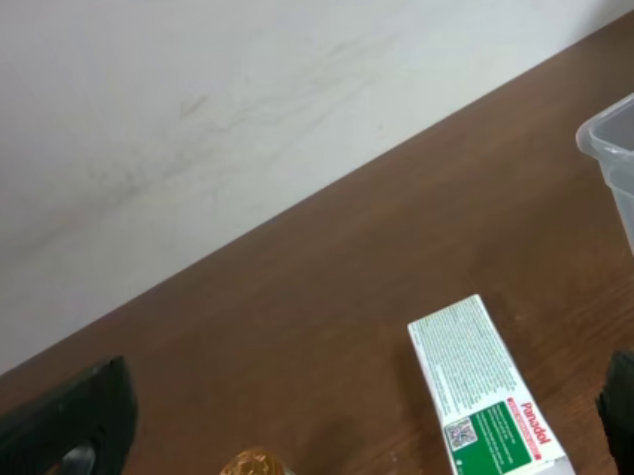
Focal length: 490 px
Q1. What's the lateral misalignment of the box at pixel (501, 442) relative to the jaws? Report lengths in mm. Return JSON. Count right as positive.
A1. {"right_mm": 61}

Q2. How far ahead along the tool axis is the box at pixel (501, 442) from the TCP? Report lengths in mm. Return JSON.
A2. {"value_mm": 84}

